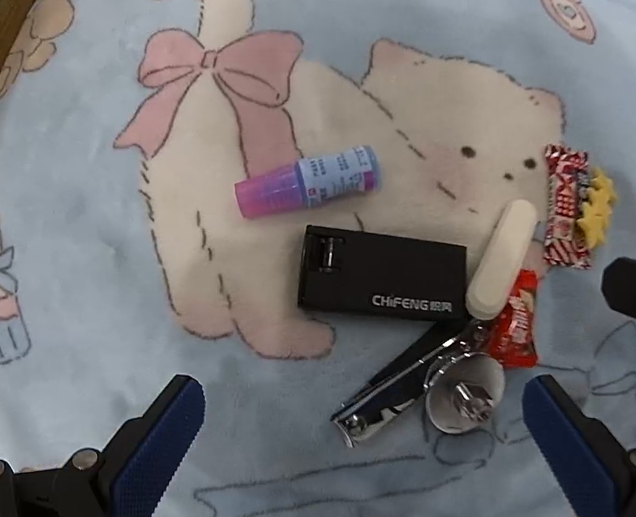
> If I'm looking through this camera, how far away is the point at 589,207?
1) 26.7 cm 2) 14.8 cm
2
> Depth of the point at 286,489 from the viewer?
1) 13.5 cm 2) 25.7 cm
1
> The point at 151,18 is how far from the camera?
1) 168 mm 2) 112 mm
1
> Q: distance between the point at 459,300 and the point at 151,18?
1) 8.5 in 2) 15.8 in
1
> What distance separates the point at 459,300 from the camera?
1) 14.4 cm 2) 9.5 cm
1
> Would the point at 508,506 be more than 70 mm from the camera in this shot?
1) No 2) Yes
2
